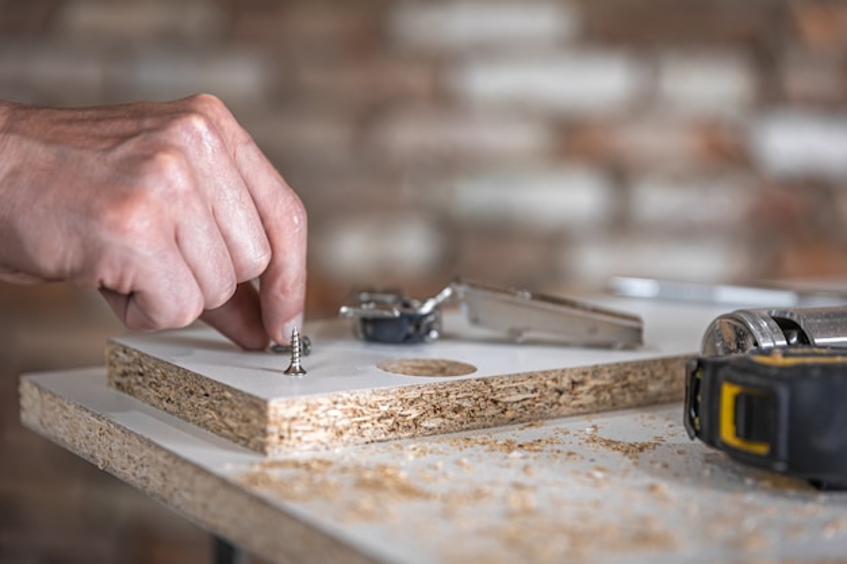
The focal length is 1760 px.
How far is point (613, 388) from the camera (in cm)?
60.8
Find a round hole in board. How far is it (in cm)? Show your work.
Position in the image: (426, 367)
Edge pixels: (376, 365), (475, 368)
Span in the image = √((475 - 376)² + (368 - 365)²) = 99 px
True span ≈ 3.3 cm
Distance = focal length · true span / span in the image = 1760 · 3.3 / 99 = 58.7 cm
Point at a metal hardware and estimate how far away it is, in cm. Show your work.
Position in the image: (490, 314)
Edge pixels: (338, 311), (642, 322)
Span in the image = √((642 - 338)² + (322 - 311)²) = 304 px
True span ≈ 11.1 cm
Distance = focal length · true span / span in the image = 1760 · 11.1 / 304 = 64.3 cm
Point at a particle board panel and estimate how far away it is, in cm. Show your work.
Position in the image: (399, 396)
Edge pixels: (112, 386), (697, 348)
Span in the image = √((697 - 112)² + (386 - 348)²) = 586 px
True span ≈ 19.5 cm
Distance = focal length · true span / span in the image = 1760 · 19.5 / 586 = 58.6 cm
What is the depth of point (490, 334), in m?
0.664
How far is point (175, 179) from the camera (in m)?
0.570
